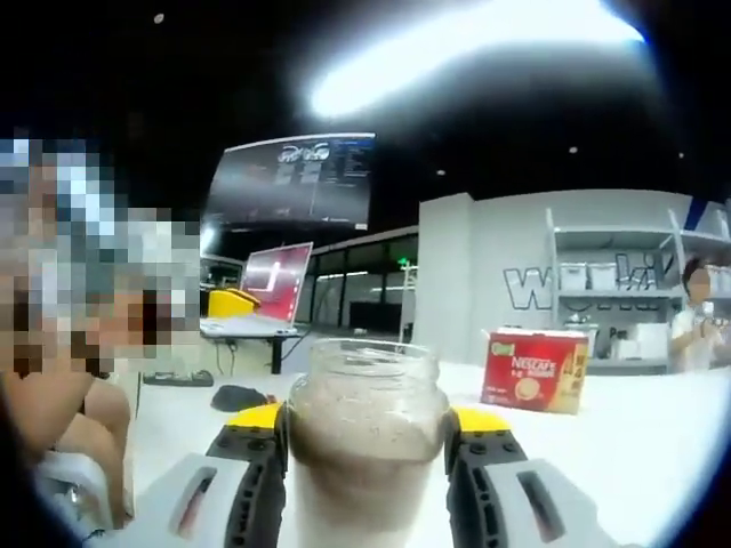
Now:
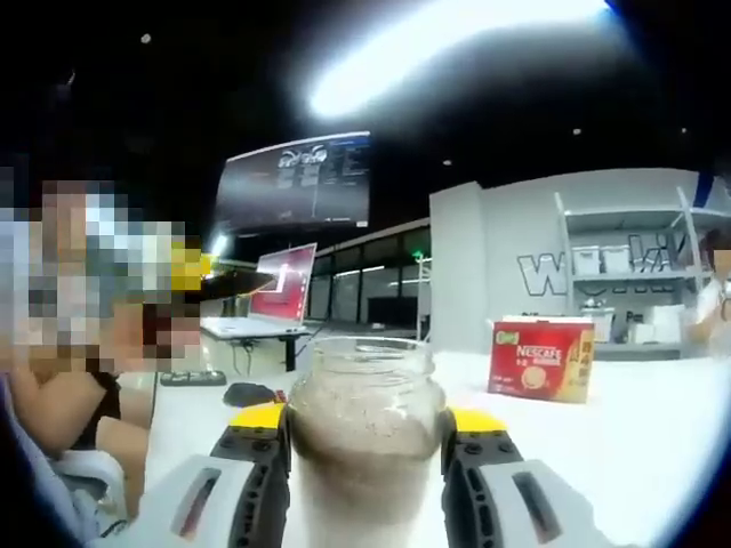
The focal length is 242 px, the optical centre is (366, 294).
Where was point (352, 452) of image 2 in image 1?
moved
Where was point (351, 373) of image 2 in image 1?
moved
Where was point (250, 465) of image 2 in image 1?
on the gripper
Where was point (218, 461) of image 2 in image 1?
on the gripper
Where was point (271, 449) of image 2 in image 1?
on the gripper
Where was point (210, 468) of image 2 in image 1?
on the gripper
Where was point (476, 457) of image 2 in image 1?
on the gripper
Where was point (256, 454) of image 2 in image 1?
on the gripper
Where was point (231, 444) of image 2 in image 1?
on the gripper
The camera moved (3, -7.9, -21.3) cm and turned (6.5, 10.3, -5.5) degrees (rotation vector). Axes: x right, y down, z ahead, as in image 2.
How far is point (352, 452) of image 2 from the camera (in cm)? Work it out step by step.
Same point in image 1: it moved, so can't triangulate
Depth ≈ 7.0 cm
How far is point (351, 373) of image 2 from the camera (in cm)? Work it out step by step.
Same point in image 1: it moved, so can't triangulate
Depth ≈ 8.5 cm
